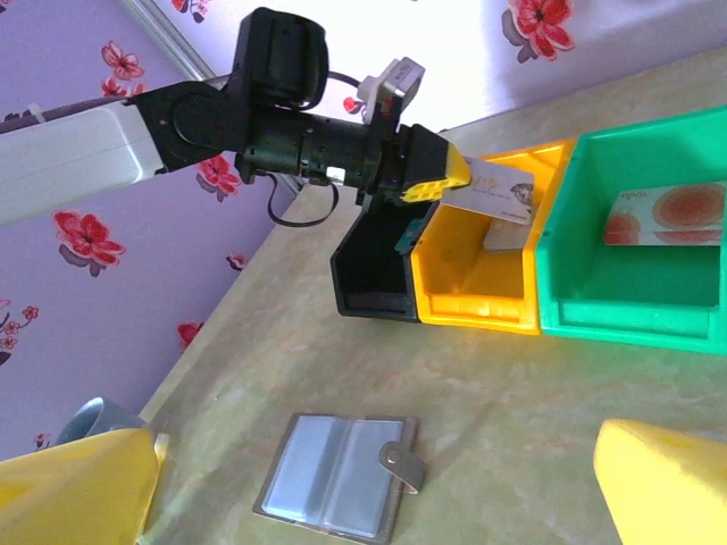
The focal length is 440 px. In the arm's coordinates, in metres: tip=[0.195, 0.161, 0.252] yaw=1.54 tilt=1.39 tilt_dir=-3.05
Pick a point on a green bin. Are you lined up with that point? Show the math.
Green bin: pixel (636, 312)
Where the gripper would land if lowered straight down: below the picture
Gap right in the picture ≈ 0.084 m
Gap up in the picture ≈ 0.164 m
Picture right, in the arm's axes = (cos(yaw), sin(yaw)) = (cos(1.54), sin(1.54)) = (0.031, 1.000)
Picture up, in the arm's axes = (-sin(yaw), cos(yaw)) = (-1.000, 0.031)
Move = gap right × picture right + gap up × picture up = 0.084 × (0.031, 1.000) + 0.164 × (-1.000, 0.031) = (-0.161, 0.089) m
Goal = tip + move = (0.195, 0.161) + (-0.161, 0.089) = (0.034, 0.250) m
Distance to move = √((-0.161)² + 0.089²) = 0.184 m
Lined up (within 0.02 m)? 0.184 ≥ 0.02, so no
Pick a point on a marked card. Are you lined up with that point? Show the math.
Marked card: pixel (670, 215)
Where the gripper would land if lowered straight down: below the picture
Gap right in the picture ≈ 0.152 m
Gap up in the picture ≈ 0.261 m
Picture right, in the arm's axes = (cos(yaw), sin(yaw)) = (cos(1.54), sin(1.54)) = (0.031, 1.000)
Picture up, in the arm's axes = (-sin(yaw), cos(yaw)) = (-1.000, 0.031)
Move = gap right × picture right + gap up × picture up = 0.152 × (0.031, 1.000) + 0.261 × (-1.000, 0.031) = (-0.256, 0.160) m
Goal = tip + move = (0.195, 0.161) + (-0.256, 0.160) = (-0.061, 0.321) m
Distance to move = √((-0.256)² + 0.160²) = 0.302 m
Lined up (within 0.02 m)? 0.302 ≥ 0.02, so no
